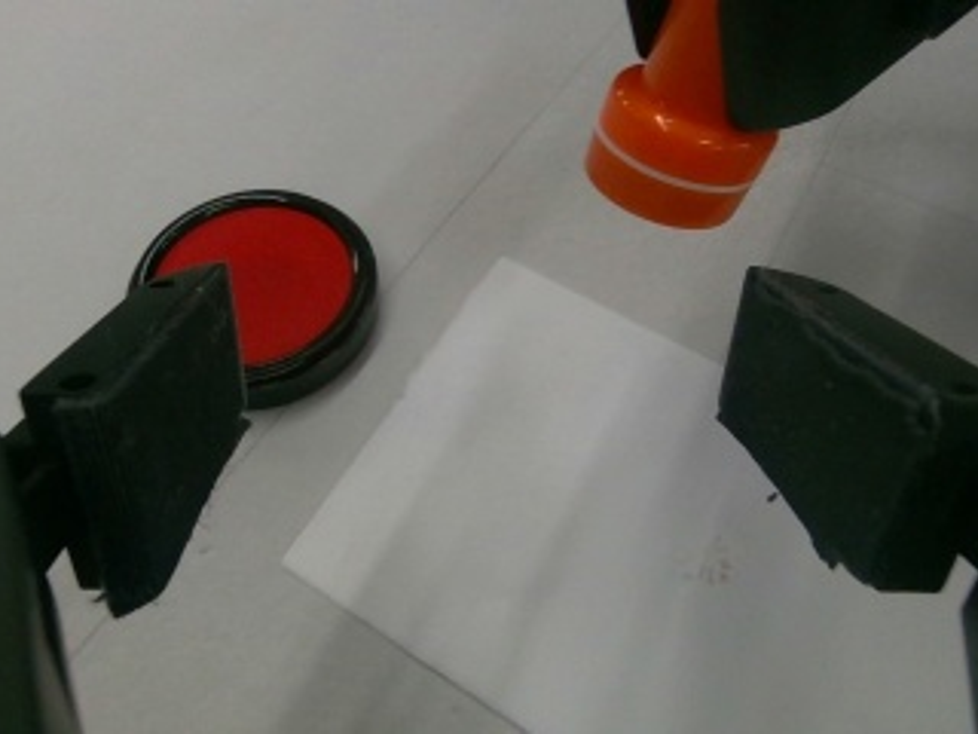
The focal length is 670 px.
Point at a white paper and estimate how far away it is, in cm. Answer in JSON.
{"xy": [551, 533], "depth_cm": 15.9}
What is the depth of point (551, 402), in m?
0.178
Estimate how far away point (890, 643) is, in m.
0.146
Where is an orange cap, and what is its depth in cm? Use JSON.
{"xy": [670, 163], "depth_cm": 9.4}
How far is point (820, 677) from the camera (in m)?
0.143
